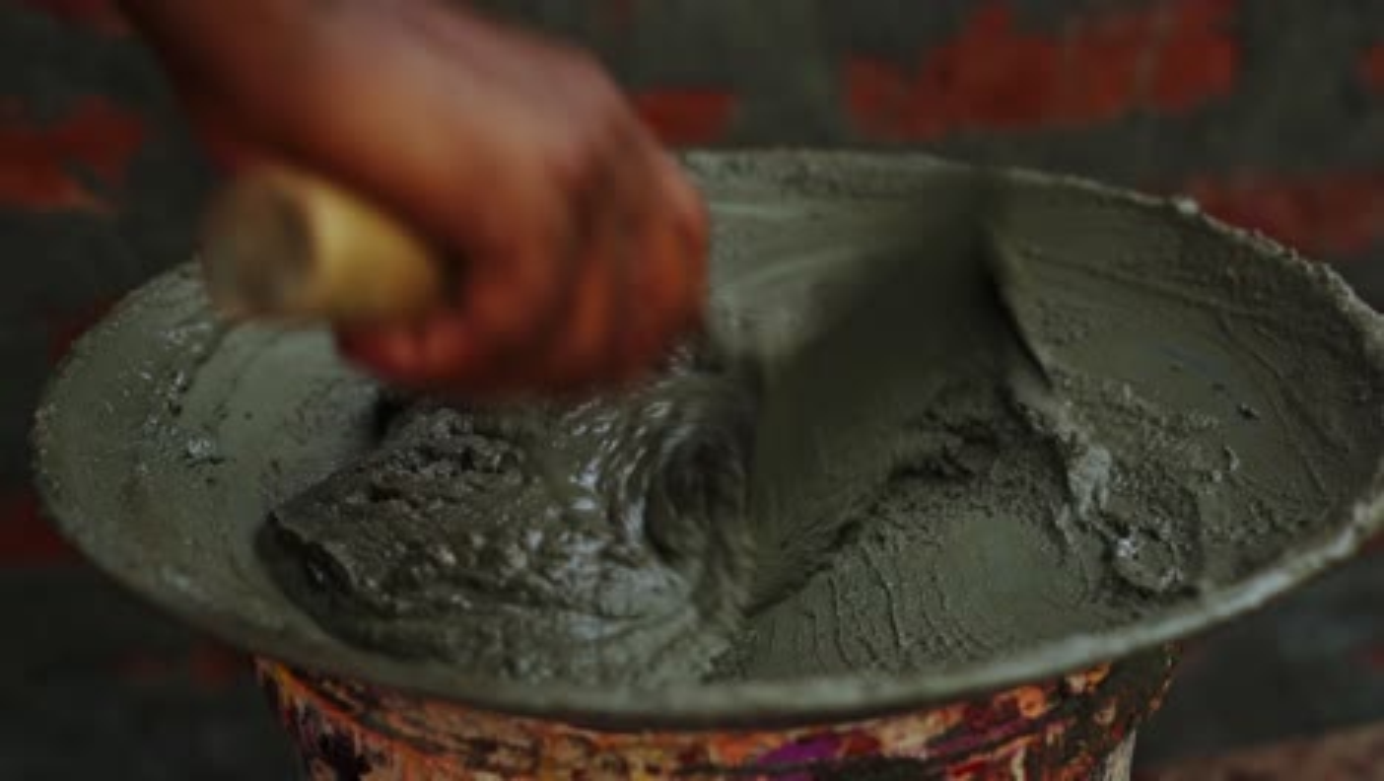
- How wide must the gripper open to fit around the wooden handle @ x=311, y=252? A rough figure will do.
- 4 centimeters
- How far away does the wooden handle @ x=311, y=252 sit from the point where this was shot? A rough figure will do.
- 78 centimeters
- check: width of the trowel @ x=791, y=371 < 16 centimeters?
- yes
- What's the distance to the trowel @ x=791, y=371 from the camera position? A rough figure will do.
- 98 centimeters
